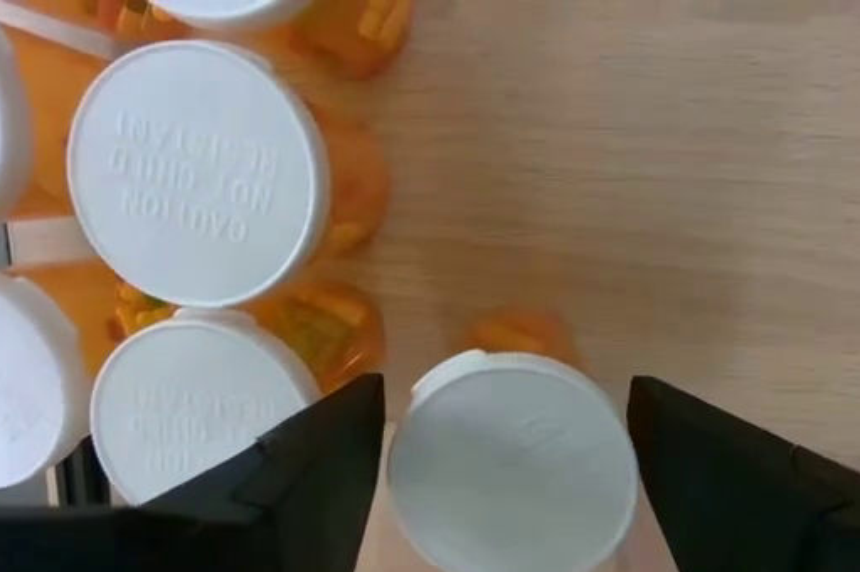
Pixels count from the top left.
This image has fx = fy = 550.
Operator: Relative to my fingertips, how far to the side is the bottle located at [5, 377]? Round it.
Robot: 9 centimetres to the left
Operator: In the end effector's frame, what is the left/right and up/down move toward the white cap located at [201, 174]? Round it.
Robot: 5 centimetres to the left, 5 centimetres up
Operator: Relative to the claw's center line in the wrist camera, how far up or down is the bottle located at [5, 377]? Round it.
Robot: 1 centimetre up
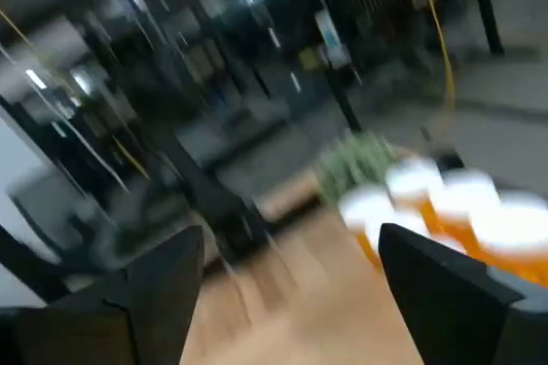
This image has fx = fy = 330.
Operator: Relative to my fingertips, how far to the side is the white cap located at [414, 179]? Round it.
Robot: 13 centimetres to the right
